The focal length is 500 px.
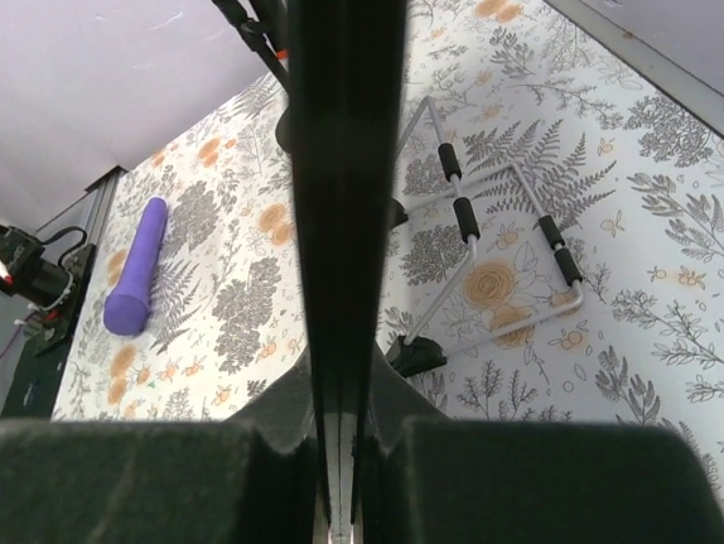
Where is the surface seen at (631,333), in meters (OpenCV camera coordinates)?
(0.159, 0.037, 0.296)

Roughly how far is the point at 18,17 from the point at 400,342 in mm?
787

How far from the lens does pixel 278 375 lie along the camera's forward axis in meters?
0.424

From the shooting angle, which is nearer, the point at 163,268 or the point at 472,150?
the point at 472,150

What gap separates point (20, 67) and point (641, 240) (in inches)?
36.00

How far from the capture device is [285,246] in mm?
521

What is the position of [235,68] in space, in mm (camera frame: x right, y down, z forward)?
(-218, -348, 840)

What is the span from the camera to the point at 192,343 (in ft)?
1.676

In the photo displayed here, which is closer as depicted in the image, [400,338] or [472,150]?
[400,338]

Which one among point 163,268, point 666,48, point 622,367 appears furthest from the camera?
point 163,268

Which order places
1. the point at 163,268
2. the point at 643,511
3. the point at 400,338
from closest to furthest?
1. the point at 643,511
2. the point at 400,338
3. the point at 163,268

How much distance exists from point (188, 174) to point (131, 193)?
0.154 meters

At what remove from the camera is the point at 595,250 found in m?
0.338

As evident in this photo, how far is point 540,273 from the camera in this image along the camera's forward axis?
35.0 centimetres

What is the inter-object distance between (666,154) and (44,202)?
41.07 inches

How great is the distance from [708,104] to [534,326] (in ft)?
0.691

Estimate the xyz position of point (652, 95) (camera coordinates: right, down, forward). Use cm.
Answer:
(22.5, -13.7, 38.6)

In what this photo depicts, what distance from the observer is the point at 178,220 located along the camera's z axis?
68.5 centimetres

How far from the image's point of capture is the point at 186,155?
0.801 meters

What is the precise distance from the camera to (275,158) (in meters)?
0.638

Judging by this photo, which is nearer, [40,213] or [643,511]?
[643,511]

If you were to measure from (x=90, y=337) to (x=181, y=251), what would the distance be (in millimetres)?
165

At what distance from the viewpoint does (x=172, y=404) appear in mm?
473
